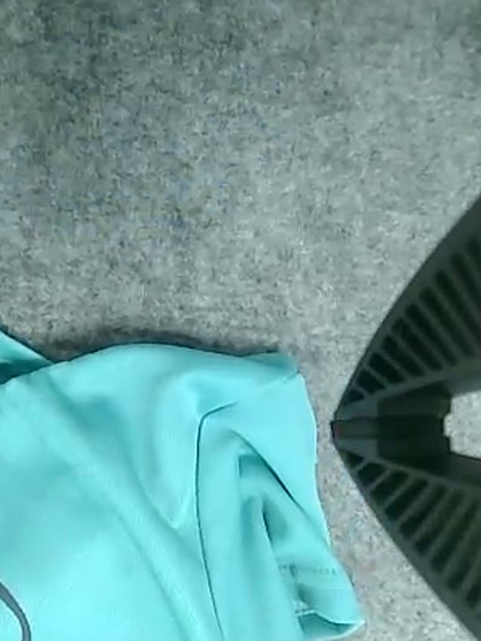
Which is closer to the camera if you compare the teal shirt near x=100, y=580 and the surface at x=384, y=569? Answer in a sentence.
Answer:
The teal shirt near x=100, y=580 is closest.
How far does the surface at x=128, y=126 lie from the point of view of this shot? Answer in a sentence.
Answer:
It's roughly 24cm from the lens.
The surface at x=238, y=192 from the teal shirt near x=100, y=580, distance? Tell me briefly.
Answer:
Looks like 13cm.
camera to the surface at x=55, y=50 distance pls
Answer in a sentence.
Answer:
The depth is 24cm.
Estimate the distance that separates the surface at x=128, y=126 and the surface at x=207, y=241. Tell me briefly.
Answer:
Estimated: 4cm.
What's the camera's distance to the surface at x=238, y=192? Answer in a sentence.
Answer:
It's 25cm away.
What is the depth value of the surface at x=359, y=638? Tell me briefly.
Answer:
About 26cm from the camera.
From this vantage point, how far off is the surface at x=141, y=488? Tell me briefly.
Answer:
About 22cm.
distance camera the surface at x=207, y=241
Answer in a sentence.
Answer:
The camera is 25cm from the surface at x=207, y=241.
